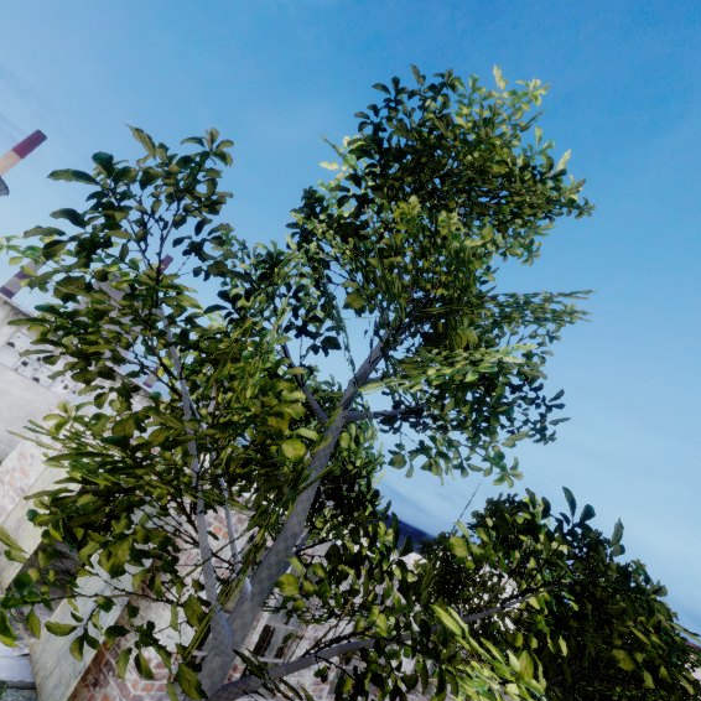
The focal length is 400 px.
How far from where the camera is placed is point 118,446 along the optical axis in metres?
2.04

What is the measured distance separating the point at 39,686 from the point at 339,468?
316 inches

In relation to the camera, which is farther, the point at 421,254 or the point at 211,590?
the point at 421,254

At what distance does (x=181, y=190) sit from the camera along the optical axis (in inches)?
121

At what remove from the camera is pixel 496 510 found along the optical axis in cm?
1147

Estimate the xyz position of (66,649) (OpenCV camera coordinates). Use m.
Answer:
(-5.79, 6.08, 8.10)

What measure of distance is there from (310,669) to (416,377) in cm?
1165

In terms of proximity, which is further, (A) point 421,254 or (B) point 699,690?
(B) point 699,690

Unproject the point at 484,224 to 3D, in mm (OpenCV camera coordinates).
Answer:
(2257, -2123, 6650)

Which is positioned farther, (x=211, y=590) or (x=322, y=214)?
(x=322, y=214)

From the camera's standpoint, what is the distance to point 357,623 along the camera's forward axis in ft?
13.1

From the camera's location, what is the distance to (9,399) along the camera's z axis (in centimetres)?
2279

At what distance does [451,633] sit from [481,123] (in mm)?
11133

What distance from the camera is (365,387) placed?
371 centimetres

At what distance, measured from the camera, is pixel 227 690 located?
137 inches

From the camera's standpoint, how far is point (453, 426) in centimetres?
561

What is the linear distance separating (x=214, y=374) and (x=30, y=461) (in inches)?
644

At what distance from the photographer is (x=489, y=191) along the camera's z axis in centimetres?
609

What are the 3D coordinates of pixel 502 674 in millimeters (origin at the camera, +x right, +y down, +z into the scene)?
(994, 2116, 2629)

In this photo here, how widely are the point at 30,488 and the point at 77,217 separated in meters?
15.4

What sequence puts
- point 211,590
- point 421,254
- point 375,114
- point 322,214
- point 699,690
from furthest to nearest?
point 699,690 → point 322,214 → point 375,114 → point 421,254 → point 211,590

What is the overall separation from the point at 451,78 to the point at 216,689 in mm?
6675

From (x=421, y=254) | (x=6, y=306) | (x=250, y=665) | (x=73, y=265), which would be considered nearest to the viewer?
(x=73, y=265)
